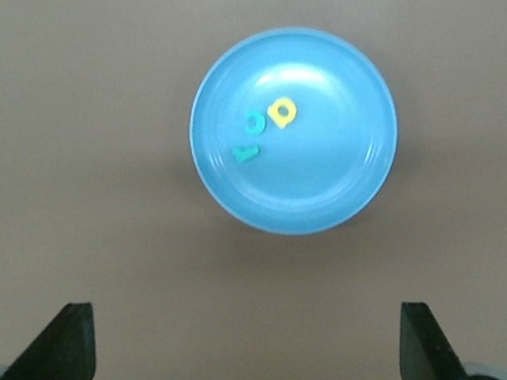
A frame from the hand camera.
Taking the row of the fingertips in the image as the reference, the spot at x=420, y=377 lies below it.
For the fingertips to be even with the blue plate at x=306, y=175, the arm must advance 35.1 cm.
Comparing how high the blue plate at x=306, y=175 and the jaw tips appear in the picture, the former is higher.
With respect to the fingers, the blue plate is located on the right.
